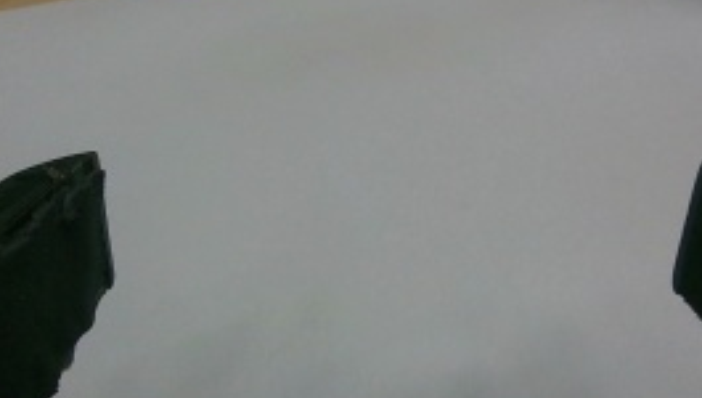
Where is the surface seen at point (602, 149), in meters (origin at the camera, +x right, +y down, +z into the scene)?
(0.114, -0.022, 0.262)

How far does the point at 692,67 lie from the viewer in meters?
0.318

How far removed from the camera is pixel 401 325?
0.632ft

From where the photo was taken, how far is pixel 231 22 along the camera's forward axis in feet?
1.143

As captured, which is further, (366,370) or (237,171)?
(237,171)

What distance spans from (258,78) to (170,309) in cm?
14.8

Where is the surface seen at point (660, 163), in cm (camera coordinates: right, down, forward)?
(13.7, -1.6, 25.6)

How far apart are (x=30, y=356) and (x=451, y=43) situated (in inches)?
11.89

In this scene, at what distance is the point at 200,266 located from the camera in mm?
209

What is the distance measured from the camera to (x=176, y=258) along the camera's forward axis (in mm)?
210

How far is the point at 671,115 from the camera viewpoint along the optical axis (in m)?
0.284

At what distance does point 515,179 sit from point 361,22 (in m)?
0.158

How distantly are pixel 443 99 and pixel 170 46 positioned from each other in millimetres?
160

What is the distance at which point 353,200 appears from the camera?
23.5 cm

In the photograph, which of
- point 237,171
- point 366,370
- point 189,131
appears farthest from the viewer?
point 189,131

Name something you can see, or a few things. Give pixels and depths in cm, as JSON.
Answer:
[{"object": "white mat", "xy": [348, 104], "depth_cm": 28.5}]

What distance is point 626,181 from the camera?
247mm

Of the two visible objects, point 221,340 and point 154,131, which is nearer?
point 221,340
